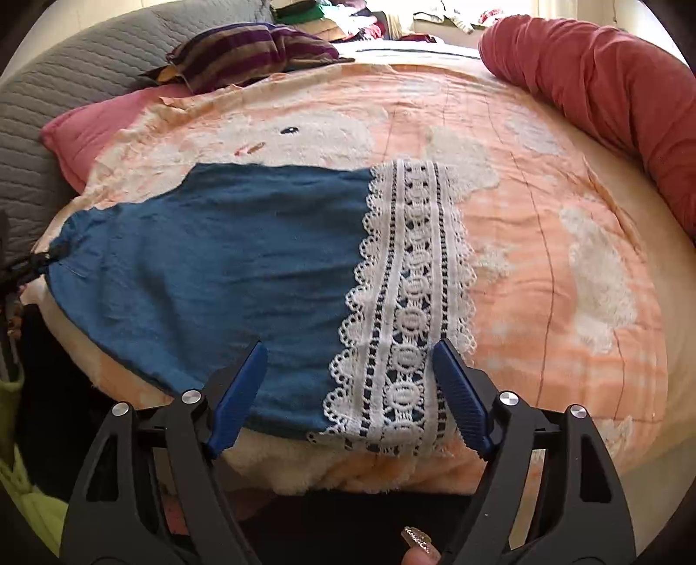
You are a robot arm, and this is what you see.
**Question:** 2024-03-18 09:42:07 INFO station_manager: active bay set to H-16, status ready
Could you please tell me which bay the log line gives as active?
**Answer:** Bay H-16

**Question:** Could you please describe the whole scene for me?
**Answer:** A blue piece of fabric with a wide white lace trim lies spread out on a peach and cream patterned blanket on a bed. Pillows and a rolled reddish-pink bundle sit around the edges, with a pile of folded fabrics in the background. Black gripper fingers with blue pads reach in from the bottom of the view.

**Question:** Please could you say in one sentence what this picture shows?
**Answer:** The picture shows a gripper's view of a lace-trimmed blue cloth laid out on a bed covered with a patterned blanket.

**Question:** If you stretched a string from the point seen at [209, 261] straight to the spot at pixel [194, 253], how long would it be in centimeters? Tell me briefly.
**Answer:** About 2.4 cm.

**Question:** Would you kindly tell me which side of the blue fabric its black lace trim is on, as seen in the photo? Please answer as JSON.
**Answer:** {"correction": "the lace trim is white, not black", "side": "right"}

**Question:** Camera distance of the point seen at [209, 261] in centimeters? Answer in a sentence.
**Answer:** The camera is 18.4 cm from the point seen at [209, 261].

